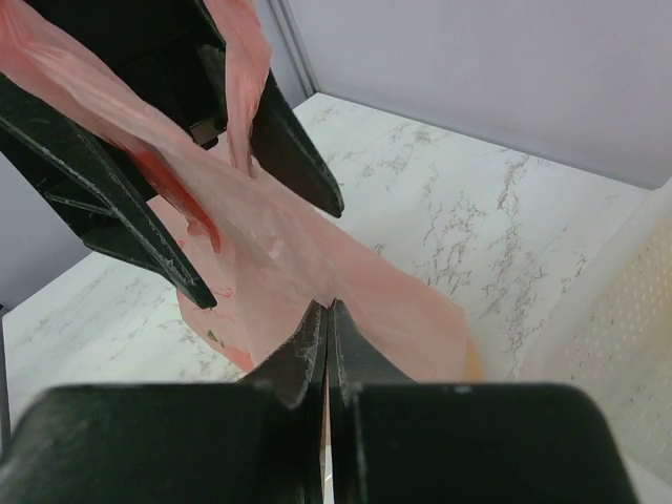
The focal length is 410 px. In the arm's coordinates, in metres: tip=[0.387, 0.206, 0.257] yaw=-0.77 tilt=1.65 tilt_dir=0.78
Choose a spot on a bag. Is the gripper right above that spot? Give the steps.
Bag: pixel (267, 254)
Spot straight below the gripper: (422, 493)
Gap right in the image ≈ -0.015 m
Gap up in the image ≈ 0.012 m
Image right, in the arm's axes = (cos(yaw), sin(yaw)) = (cos(-0.77), sin(-0.77)) = (0.718, -0.696)
Image up, in the arm's axes = (-sin(yaw), cos(yaw)) = (0.696, 0.718)
Move = gap right × image right + gap up × image up = -0.015 × (0.718, -0.696) + 0.012 × (0.696, 0.718) = (-0.002, 0.019) m
Goal = tip + move = (0.387, 0.206) + (-0.002, 0.019) = (0.385, 0.225) m
Length of the move = √((-0.002)² + 0.019²) = 0.019 m
Lined up (within 0.02 m)? 0.019 < 0.02, so yes
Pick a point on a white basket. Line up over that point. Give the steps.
White basket: pixel (605, 340)
Spot straight below the gripper: (422, 493)
Gap right in the image ≈ 0.149 m
Gap up in the image ≈ 0.068 m
Image right, in the arm's axes = (cos(yaw), sin(yaw)) = (cos(-0.77), sin(-0.77)) = (0.718, -0.696)
Image up, in the arm's axes = (-sin(yaw), cos(yaw)) = (0.696, 0.718)
Move = gap right × image right + gap up × image up = 0.149 × (0.718, -0.696) + 0.068 × (0.696, 0.718) = (0.154, -0.055) m
Goal = tip + move = (0.387, 0.206) + (0.154, -0.055) = (0.541, 0.151) m
Length of the move = √(0.154² + (-0.055)²) = 0.164 m
Lined up before moving (within 0.02 m)? 0.164 ≥ 0.02, so no
